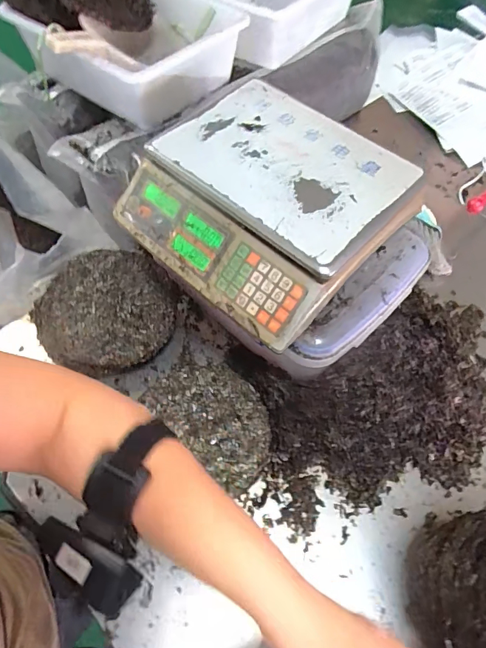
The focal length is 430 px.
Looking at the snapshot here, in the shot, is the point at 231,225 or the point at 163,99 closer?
the point at 231,225

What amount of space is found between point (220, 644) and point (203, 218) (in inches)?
20.93

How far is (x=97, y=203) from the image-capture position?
30.20 inches

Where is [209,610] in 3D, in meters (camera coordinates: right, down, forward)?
(-0.041, 0.358, 0.535)

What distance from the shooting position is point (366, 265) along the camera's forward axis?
0.637 metres

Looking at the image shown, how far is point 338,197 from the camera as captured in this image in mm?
546

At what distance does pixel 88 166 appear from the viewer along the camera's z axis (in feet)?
2.285

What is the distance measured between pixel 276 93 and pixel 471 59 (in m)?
0.822

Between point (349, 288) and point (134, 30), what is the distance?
0.569 m

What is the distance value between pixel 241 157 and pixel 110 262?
0.283 meters

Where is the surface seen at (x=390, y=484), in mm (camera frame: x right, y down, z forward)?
(214, 234, 621)

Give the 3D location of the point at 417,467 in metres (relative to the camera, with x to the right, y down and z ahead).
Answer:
(0.259, 0.212, 0.632)

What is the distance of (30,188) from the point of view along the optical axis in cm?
91.6

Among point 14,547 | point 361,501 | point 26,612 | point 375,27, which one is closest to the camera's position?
point 26,612

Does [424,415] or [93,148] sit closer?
[424,415]

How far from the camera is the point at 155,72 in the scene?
26.08 inches

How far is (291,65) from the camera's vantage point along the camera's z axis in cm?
88.1

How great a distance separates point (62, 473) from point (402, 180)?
1.697 ft

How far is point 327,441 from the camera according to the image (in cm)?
62.9

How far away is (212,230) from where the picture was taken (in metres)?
0.566

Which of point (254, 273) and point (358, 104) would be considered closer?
point (254, 273)

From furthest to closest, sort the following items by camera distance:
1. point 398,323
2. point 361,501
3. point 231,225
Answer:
point 398,323, point 361,501, point 231,225

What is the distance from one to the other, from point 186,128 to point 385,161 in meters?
0.282
